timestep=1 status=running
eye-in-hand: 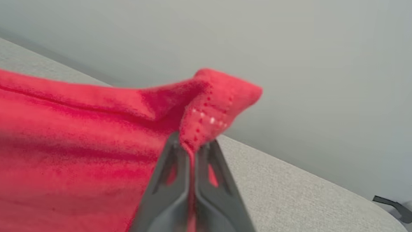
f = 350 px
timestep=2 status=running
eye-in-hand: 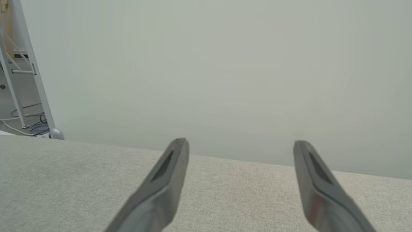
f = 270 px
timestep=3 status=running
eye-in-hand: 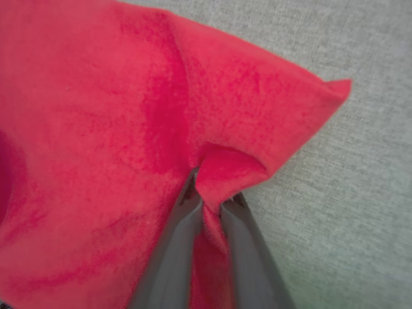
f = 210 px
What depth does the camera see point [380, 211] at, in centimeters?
8.3
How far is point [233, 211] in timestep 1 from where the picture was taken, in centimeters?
7.5
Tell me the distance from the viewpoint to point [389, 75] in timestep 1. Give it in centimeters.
55.7
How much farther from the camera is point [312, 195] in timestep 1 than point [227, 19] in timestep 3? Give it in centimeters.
39.8
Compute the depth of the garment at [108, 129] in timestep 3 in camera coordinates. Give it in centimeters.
10.5
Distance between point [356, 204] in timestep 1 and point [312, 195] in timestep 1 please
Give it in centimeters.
7.7
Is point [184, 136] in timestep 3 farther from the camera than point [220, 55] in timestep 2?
no
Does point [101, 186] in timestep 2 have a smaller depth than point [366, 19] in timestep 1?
yes
